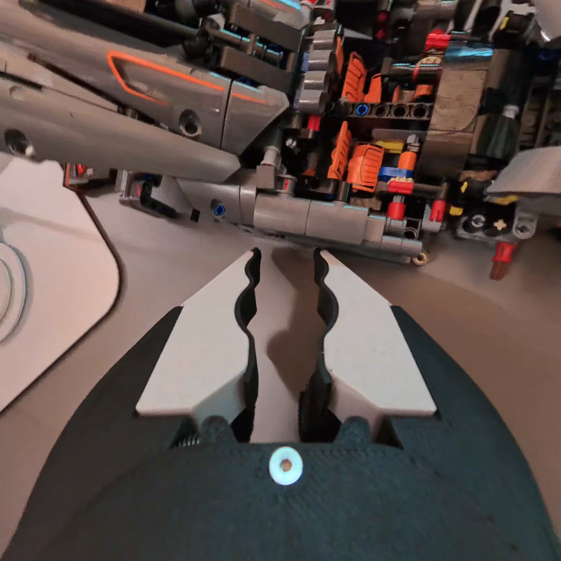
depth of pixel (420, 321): 137 millimeters
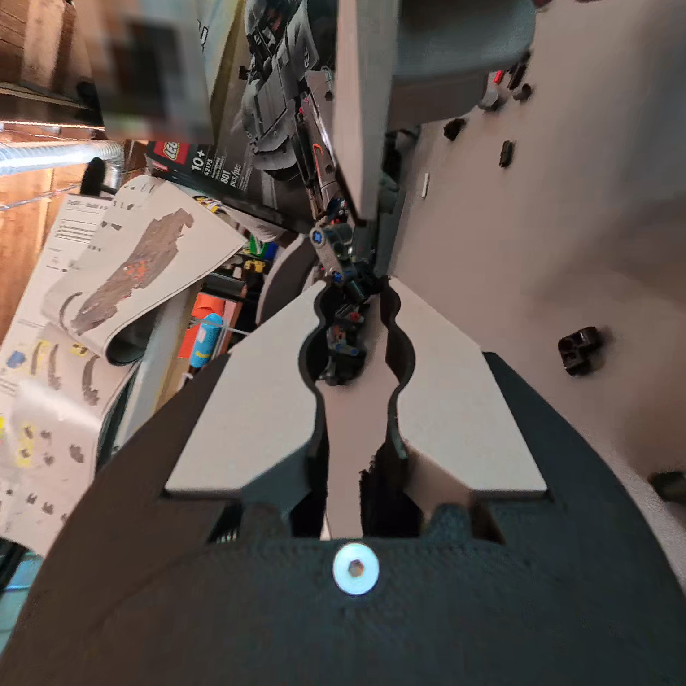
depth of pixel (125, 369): 438 millimeters
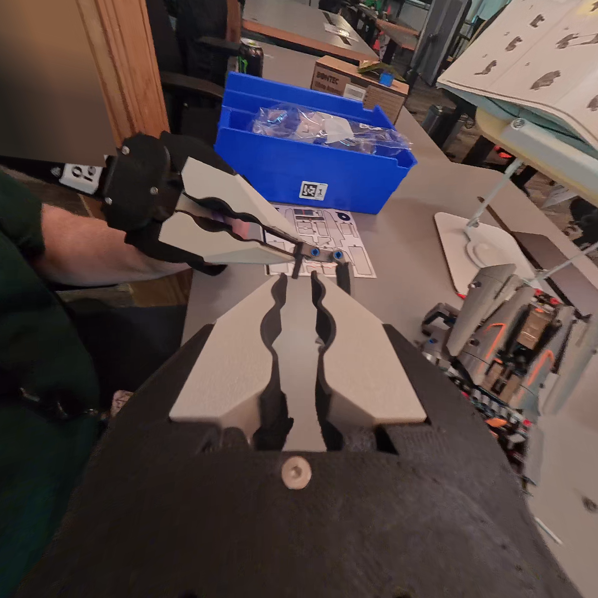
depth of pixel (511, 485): 51 millimeters
